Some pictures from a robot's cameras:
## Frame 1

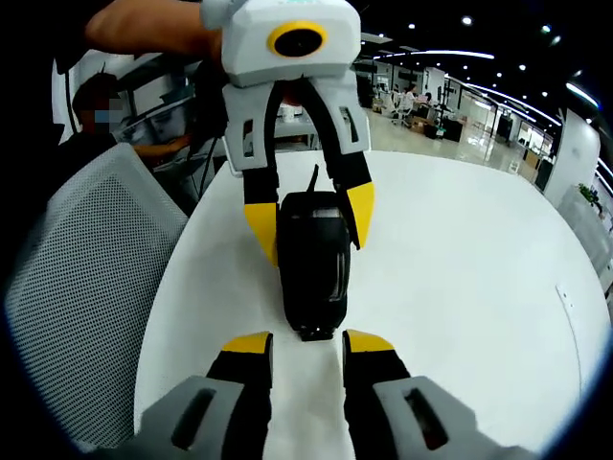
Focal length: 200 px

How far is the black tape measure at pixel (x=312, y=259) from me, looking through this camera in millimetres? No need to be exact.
118
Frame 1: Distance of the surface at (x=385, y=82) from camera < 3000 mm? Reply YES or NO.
NO.
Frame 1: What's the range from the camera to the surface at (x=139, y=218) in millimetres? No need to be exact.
190
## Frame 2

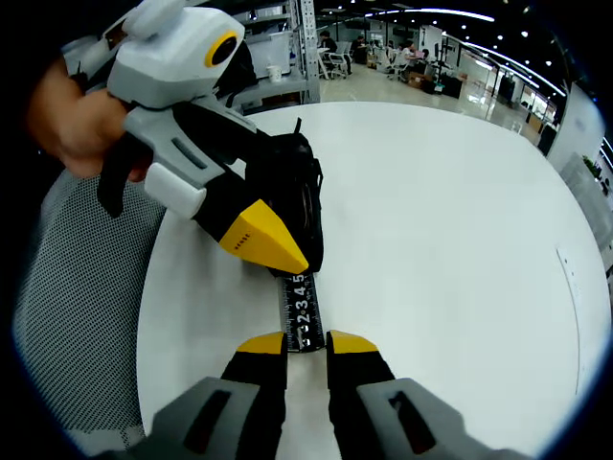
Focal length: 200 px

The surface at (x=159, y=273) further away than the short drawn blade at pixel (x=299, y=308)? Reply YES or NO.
YES.
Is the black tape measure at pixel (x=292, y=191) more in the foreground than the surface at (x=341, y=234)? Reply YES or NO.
YES.
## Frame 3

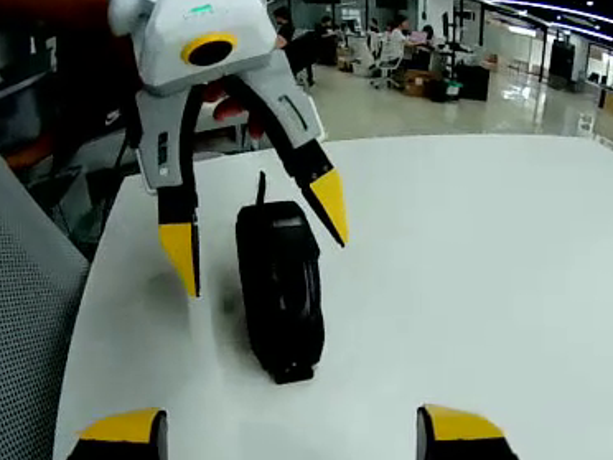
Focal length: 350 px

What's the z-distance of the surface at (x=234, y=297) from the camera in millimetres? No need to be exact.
265
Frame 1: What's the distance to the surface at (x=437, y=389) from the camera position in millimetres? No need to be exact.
44
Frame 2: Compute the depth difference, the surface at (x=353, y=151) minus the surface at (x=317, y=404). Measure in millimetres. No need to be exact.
151
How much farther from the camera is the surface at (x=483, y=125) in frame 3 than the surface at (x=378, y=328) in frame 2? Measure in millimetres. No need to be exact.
3180
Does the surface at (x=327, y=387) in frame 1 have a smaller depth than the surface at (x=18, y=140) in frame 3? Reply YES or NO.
YES.
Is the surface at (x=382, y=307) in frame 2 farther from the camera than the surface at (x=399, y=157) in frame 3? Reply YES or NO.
NO.
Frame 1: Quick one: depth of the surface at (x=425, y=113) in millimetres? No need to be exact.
3271
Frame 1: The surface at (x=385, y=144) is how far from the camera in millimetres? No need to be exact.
2707
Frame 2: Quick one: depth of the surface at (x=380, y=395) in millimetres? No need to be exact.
49
